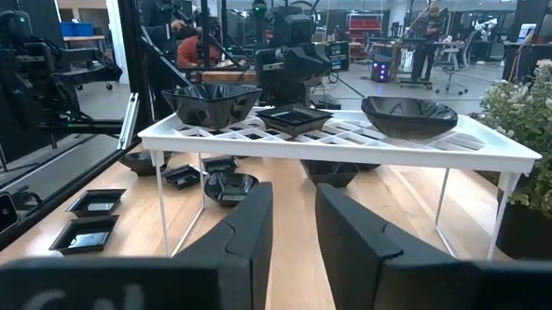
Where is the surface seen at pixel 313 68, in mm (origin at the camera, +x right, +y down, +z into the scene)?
(66, -153, 534)

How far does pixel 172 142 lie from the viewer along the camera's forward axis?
29.0cm

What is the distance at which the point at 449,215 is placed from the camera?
434 mm

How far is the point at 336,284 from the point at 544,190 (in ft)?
1.13

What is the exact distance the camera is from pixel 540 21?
3146 millimetres

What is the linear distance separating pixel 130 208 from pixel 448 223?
450 mm

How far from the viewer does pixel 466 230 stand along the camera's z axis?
40.2 cm

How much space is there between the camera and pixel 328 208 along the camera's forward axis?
0.292ft

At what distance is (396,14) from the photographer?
150.97 inches

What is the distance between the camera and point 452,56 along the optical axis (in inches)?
154.99

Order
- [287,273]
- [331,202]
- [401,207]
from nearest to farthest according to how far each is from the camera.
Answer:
[331,202] < [287,273] < [401,207]

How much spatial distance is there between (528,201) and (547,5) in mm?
4080

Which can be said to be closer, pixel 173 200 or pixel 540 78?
pixel 540 78

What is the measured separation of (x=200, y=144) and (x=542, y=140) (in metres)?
0.35

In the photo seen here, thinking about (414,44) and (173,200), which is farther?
(414,44)

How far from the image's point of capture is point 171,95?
0.33 metres

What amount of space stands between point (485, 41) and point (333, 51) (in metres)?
4.30

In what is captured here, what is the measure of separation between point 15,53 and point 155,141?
557 mm

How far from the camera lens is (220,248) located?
6.2 centimetres

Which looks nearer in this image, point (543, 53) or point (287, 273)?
point (287, 273)

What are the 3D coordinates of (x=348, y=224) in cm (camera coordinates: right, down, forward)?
(1.8, 1.7, 7.5)

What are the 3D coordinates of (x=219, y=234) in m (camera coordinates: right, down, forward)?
(-0.013, 0.018, 0.068)

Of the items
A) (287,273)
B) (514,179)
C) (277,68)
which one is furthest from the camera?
(277,68)
